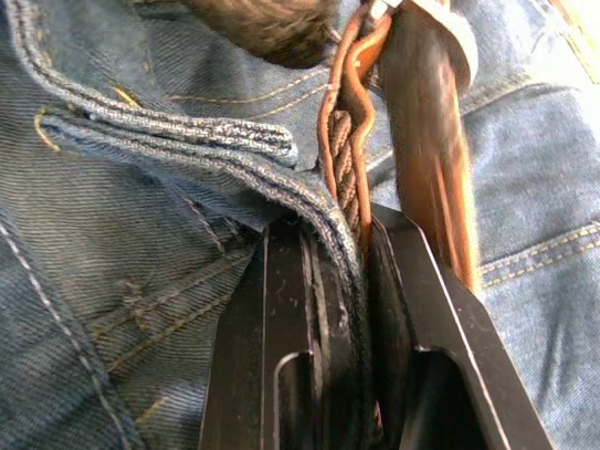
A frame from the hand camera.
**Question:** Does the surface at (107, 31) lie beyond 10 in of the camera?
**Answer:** No

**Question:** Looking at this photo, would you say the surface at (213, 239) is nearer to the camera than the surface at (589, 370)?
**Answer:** Yes

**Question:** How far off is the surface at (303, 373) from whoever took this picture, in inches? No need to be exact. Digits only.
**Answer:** 2

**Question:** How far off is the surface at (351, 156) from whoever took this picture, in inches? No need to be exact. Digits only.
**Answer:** 3

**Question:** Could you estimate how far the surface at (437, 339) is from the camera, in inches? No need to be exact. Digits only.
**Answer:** 2

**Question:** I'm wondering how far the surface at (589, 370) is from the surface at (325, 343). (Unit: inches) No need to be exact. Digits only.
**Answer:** 7

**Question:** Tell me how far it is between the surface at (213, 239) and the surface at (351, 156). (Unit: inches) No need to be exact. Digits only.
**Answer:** 2

